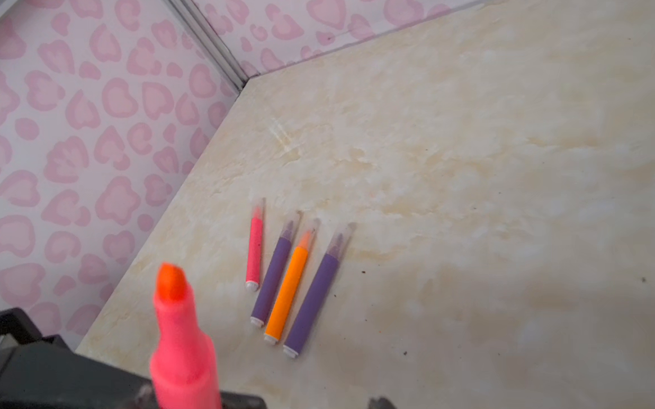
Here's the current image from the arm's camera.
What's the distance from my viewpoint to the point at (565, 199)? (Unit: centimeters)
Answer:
32.0cm
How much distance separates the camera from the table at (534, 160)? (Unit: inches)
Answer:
13.9in
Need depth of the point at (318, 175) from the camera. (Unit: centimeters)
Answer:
48.7cm
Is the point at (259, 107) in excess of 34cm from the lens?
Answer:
yes
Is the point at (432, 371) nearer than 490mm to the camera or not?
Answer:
yes
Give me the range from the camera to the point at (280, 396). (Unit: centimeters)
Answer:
33.3cm
